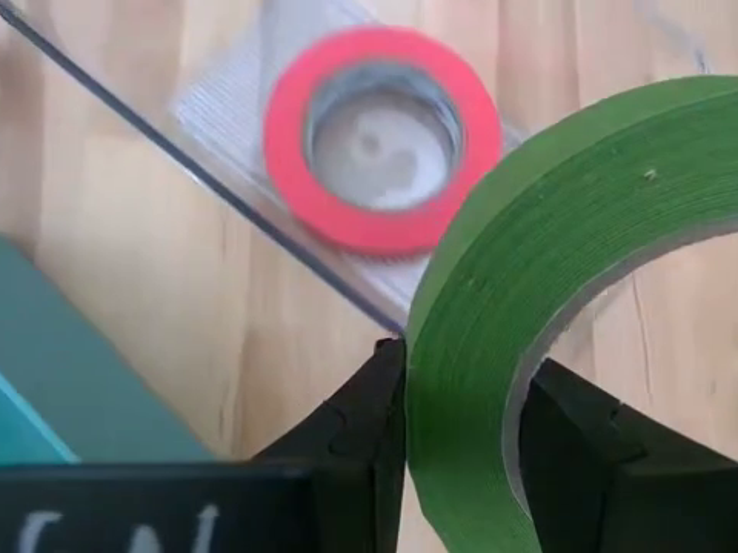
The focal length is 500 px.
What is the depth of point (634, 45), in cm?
29.8
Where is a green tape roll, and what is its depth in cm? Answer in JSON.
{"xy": [706, 155], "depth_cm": 7.3}
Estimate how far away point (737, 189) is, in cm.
7.5
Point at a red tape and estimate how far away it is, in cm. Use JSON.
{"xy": [374, 232], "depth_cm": 24.1}
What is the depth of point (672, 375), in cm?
27.0
